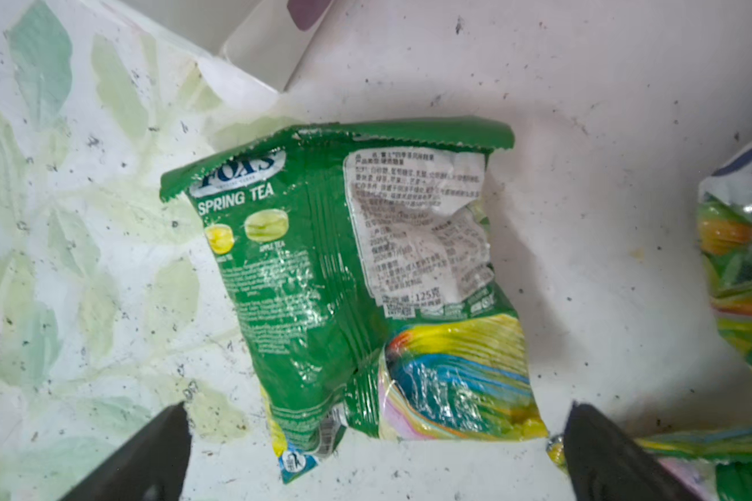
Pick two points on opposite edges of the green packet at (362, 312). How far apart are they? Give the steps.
Real size ≈ 12.3 cm
Opposite edges: (330, 125), (384, 438)
Size in pixels = sqrt((384 - 330)^2 + (438 - 125)^2) = 318 px
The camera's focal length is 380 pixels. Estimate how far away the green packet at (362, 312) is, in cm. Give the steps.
Depth = focal length * real size / size in pixels = 380 * 12.3 / 318 = 14.7 cm
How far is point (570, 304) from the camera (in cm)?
18.4
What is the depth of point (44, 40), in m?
0.178
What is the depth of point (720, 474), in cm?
14.9
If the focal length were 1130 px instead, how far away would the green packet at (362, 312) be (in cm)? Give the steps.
Depth = focal length * real size / size in pixels = 1130 * 12.3 / 318 = 43.7 cm
